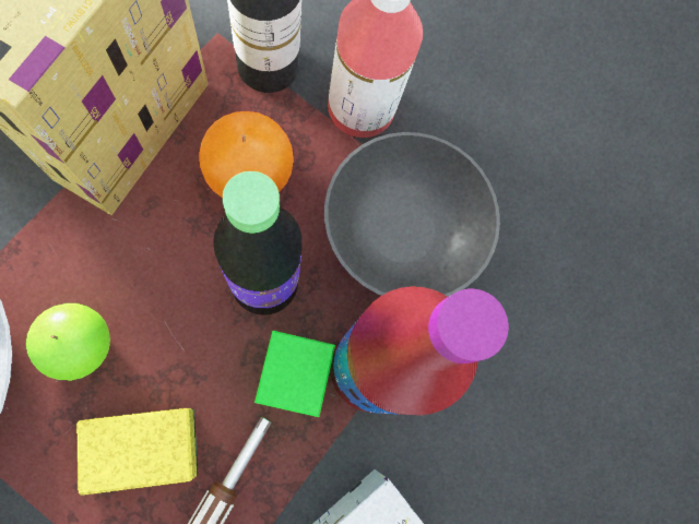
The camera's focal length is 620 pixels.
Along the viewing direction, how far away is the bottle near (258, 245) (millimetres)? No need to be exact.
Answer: Roughly 371 mm.
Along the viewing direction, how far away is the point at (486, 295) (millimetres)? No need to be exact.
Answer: Roughly 261 mm.
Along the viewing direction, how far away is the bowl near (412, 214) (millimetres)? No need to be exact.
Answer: Roughly 581 mm.
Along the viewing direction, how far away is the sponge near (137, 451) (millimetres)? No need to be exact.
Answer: Roughly 482 mm.
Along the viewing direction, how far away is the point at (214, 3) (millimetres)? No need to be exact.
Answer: Roughly 615 mm.
